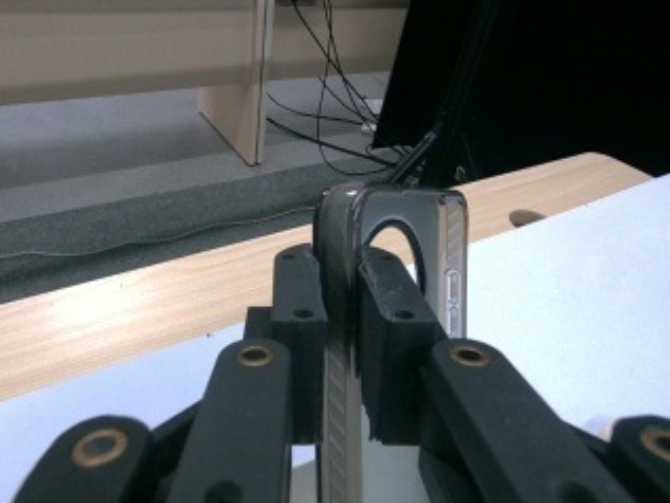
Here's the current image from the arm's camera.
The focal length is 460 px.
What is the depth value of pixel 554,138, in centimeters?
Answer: Pixel 554,138 sits about 125.7 cm away.
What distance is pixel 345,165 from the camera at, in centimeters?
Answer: The camera is 183.3 cm from pixel 345,165.
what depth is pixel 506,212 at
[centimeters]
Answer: I'd estimate 48.5 cm.
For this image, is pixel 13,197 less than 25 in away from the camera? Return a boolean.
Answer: False
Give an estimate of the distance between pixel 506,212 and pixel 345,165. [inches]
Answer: About 54.6 in apart.
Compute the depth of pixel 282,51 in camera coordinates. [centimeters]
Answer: That's 151.4 cm.
